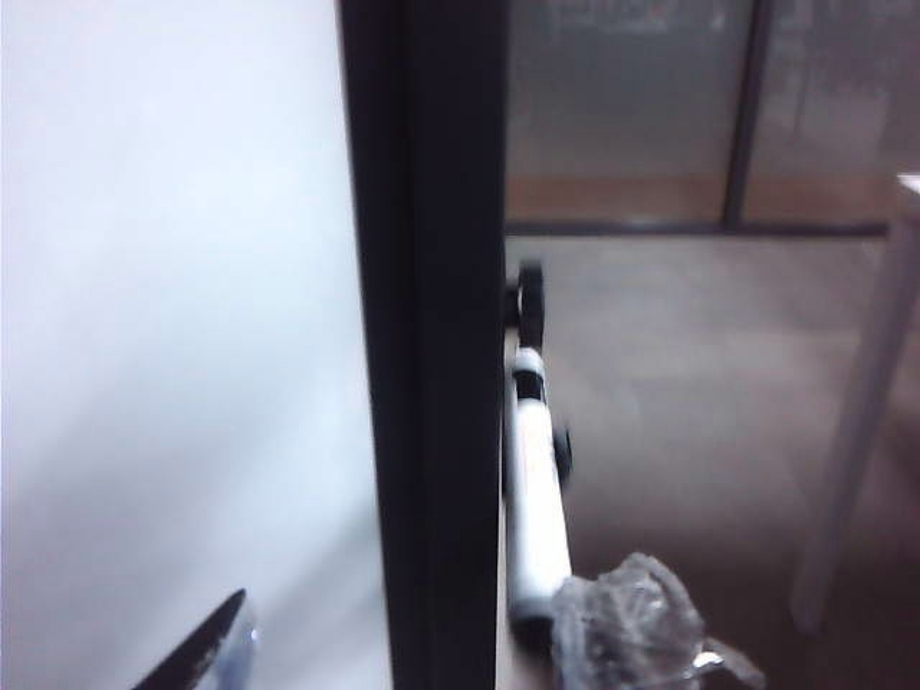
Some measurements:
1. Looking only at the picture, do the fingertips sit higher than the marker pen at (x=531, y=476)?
no
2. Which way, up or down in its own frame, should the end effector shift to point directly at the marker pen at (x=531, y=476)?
down
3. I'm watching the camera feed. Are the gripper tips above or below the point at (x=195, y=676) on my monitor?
above
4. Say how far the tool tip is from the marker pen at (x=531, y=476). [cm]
8.9
